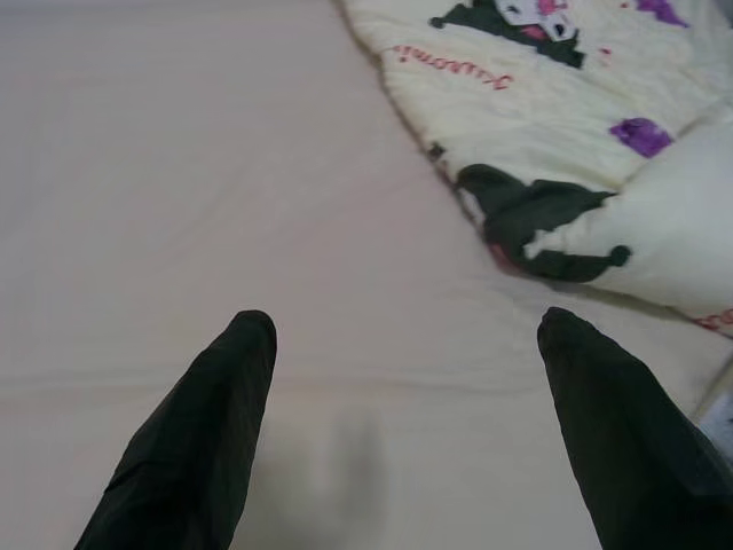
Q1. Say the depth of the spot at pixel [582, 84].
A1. 21.9 in

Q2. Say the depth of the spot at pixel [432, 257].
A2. 16.9 in

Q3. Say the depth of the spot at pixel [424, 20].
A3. 23.1 in

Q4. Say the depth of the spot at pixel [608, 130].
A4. 20.1 in

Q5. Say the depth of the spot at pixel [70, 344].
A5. 13.8 in

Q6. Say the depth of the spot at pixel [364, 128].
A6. 20.7 in

